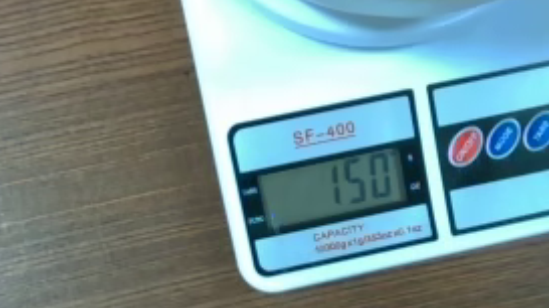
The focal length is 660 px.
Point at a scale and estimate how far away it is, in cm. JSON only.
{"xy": [419, 137], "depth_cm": 23.6}
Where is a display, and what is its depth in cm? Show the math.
Location: (344, 186)
Opposite edges: (263, 205), (400, 174)
Size in the image = √((400 − 263)² + (205 − 174)²) = 140 px
Real size ≈ 5.1 cm
Depth = focal length × real size ÷ size in the image = 660 × 5.1 ÷ 140 = 24.0 cm
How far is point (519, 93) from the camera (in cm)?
23.6
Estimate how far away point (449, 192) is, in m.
0.239
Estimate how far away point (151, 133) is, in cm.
25.0
